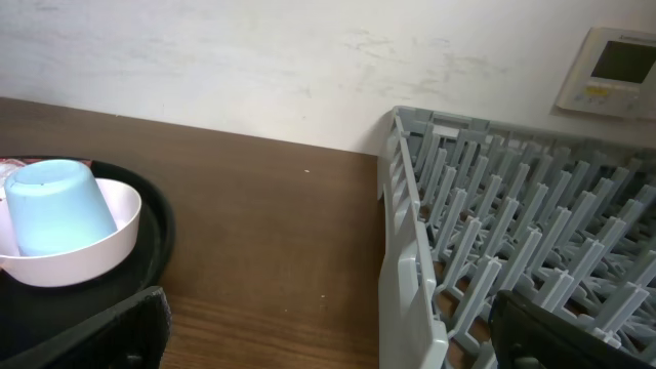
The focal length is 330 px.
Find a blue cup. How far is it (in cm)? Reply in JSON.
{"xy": [63, 220], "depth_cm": 25.9}
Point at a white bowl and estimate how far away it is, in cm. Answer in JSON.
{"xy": [67, 268], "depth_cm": 26.2}
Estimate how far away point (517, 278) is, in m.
0.311
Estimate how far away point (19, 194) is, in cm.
24.4
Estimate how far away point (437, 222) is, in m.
0.418
